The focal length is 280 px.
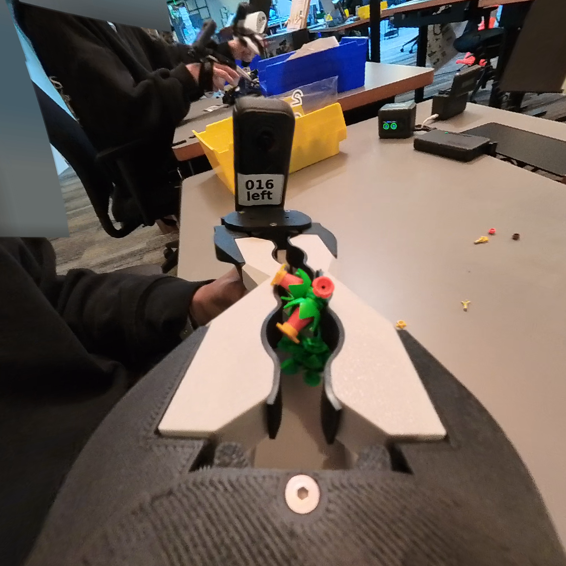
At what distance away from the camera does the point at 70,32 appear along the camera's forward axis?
0.81 metres

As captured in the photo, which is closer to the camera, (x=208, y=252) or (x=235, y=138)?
(x=235, y=138)

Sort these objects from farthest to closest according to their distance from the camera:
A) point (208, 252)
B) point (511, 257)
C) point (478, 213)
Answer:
point (208, 252) → point (478, 213) → point (511, 257)

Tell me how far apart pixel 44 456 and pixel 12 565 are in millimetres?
59

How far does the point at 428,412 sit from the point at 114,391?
0.31 m

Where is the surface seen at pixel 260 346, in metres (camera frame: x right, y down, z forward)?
(-0.006, 0.020, 0.087)

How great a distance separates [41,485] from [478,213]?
0.53 meters

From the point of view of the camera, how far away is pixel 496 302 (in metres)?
0.28

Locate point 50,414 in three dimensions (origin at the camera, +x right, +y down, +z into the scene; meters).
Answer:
(-0.184, 0.106, 0.237)

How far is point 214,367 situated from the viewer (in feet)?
0.26

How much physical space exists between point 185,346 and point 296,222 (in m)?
0.17

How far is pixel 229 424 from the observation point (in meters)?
0.06

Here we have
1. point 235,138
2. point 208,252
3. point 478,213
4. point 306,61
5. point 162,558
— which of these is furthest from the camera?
point 306,61

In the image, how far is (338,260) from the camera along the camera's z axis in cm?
39.2

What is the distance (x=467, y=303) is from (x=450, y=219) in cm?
16.5

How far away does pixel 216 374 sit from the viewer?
3.06 inches

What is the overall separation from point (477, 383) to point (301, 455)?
0.524 feet

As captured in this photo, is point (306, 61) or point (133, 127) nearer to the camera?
point (306, 61)

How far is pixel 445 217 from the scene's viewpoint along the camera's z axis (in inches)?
15.76

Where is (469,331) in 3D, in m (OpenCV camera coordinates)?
(0.183, 0.048, 0.261)

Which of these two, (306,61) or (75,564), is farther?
(306,61)

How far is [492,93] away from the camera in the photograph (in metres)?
2.03

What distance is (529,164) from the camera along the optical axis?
1.473 ft
